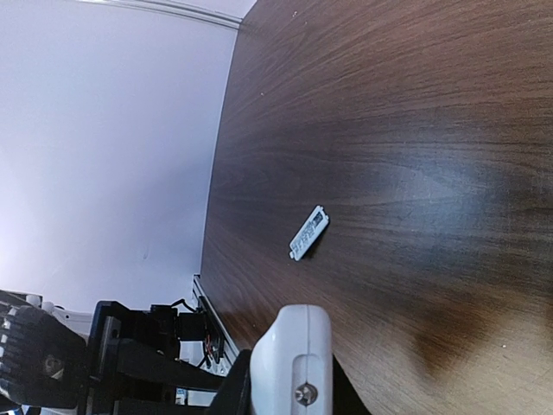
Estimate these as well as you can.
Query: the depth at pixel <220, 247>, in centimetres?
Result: 55.9 centimetres.
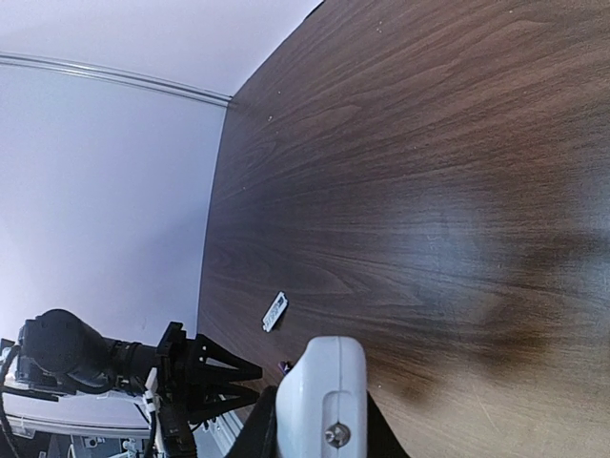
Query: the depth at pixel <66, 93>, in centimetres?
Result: 66.9 centimetres.
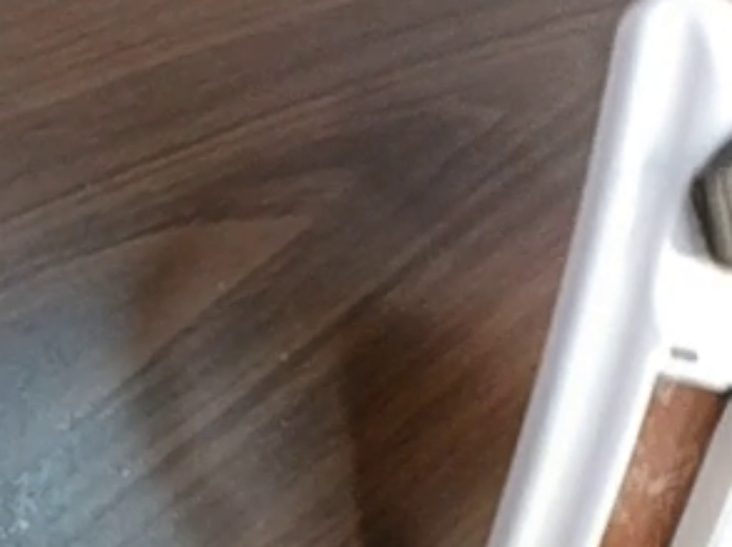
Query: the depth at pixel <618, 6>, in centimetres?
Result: 31.3 centimetres.
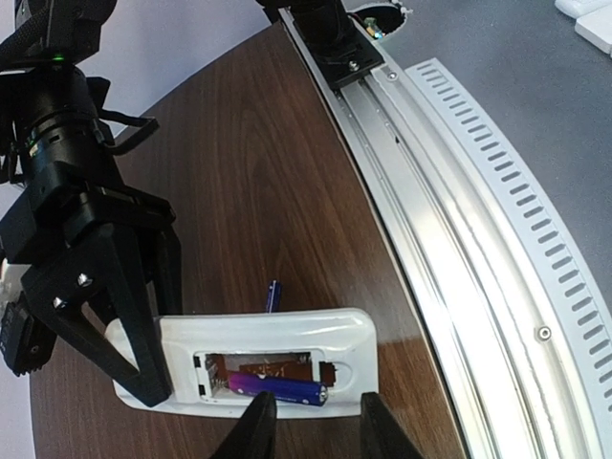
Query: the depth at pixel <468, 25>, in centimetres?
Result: 29.1 centimetres.
